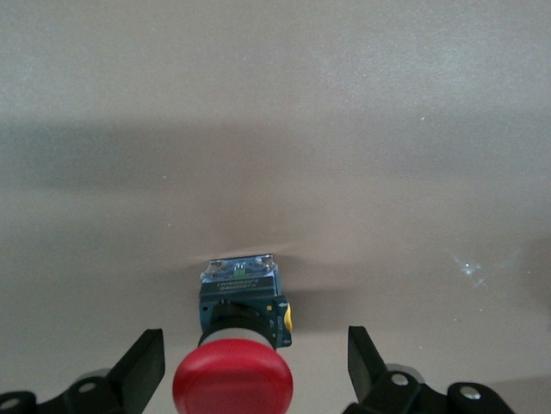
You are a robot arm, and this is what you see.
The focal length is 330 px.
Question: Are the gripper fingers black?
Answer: Yes, they are black.

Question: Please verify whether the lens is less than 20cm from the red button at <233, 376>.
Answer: yes

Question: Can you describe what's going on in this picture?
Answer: A switch-like device with a rounded red top and a dark teal body lies on a plain greyish surface. Two black gripper fingers reach in from the bottom edge, one on either side of it. The rest of the surface is mostly bare, with soft shadows and a few small pale marks.

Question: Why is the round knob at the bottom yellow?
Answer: The round knob is actually red, not yellow.

